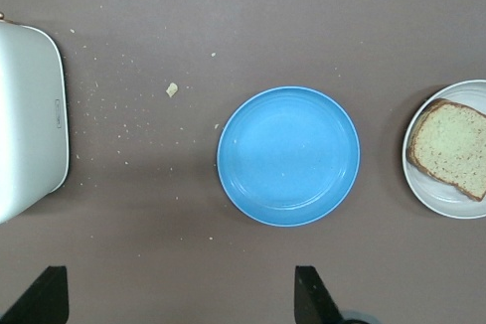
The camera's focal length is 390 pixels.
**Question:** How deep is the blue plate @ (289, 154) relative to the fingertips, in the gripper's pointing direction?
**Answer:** Estimated 15.2 in.

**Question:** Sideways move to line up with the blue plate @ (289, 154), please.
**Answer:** Just about 5.0 in to the right.

